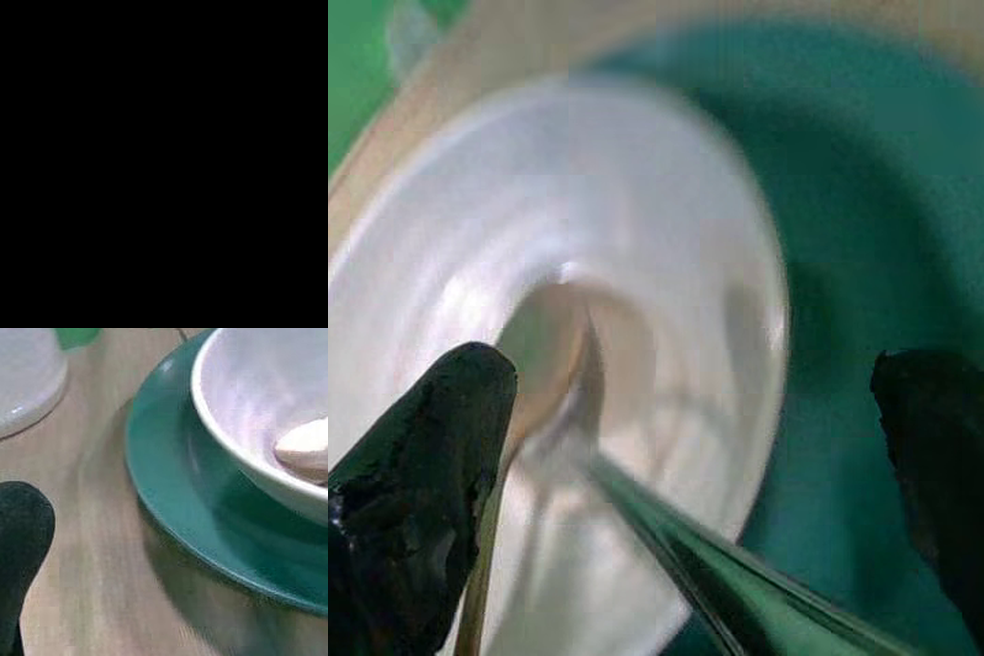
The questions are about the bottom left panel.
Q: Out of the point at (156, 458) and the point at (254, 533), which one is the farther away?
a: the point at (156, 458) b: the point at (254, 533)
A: a
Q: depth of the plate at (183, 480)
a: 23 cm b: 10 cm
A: a
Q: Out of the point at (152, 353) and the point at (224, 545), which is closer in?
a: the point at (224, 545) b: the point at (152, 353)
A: a
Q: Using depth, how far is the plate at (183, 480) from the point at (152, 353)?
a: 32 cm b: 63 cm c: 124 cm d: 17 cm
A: d
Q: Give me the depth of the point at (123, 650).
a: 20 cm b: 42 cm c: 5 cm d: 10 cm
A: a
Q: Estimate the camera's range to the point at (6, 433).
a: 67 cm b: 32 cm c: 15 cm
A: b
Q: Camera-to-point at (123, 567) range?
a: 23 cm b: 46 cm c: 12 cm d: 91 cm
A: a
